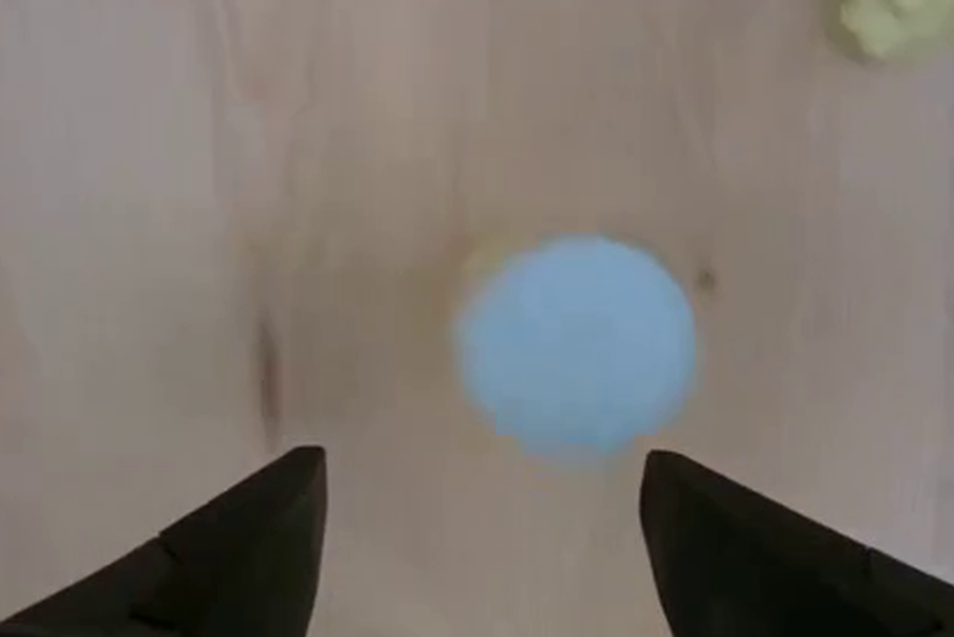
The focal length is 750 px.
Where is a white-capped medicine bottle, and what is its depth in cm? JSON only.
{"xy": [573, 350], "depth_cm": 8.5}
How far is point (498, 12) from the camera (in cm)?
13.5
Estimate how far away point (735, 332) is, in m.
0.149
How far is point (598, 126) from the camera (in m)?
0.140
